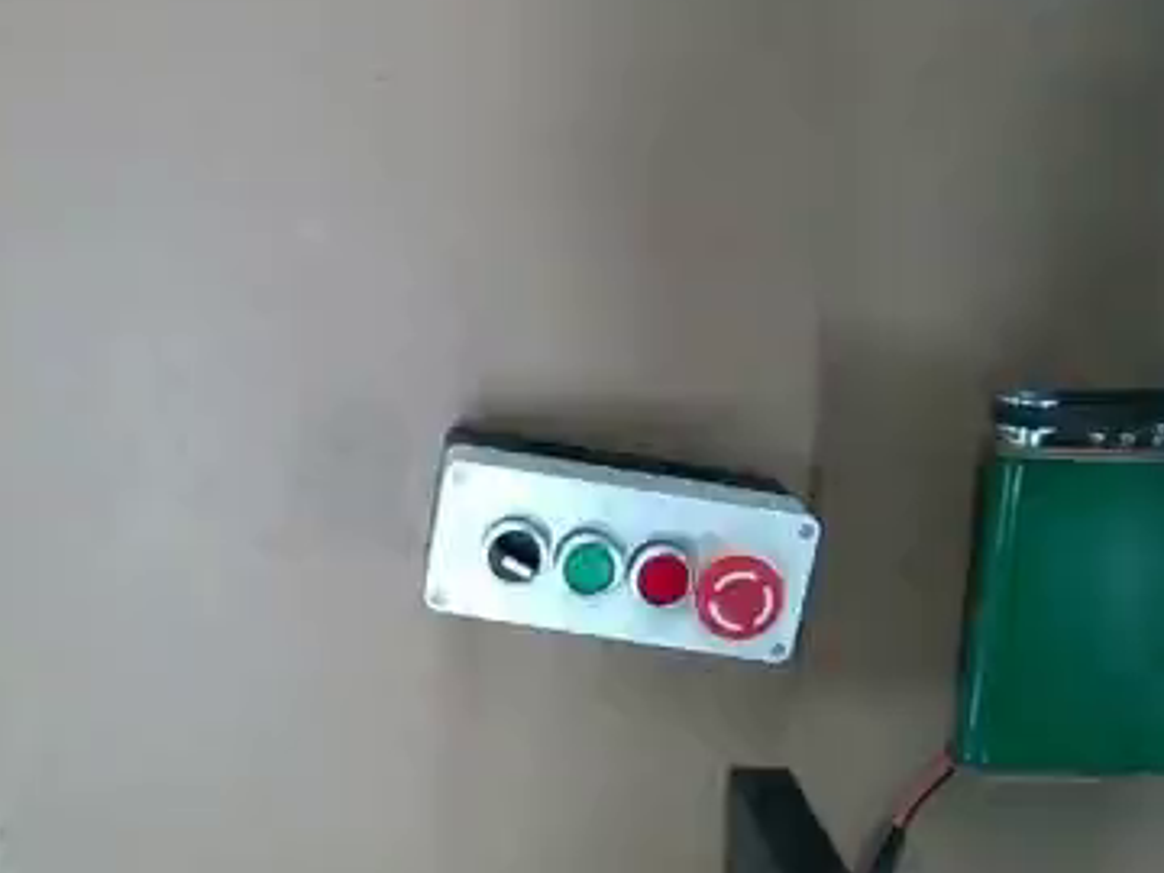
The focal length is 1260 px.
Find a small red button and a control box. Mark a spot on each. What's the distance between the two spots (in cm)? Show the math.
Small red button: at (738, 596), depth ≈ 55.4 cm
Control box: at (654, 554), depth ≈ 56.0 cm
Difference in the image plane ≈ 4.0 cm
Depth difference = 56.0 - 55.4 = 0.6 cm
Distance = √(difference in the image plane² + depth difference²) = √(4.0² + 0.6²) = 4.0 cm
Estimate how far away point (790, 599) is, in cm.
56.5
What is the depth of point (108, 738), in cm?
65.2
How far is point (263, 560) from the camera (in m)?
0.63
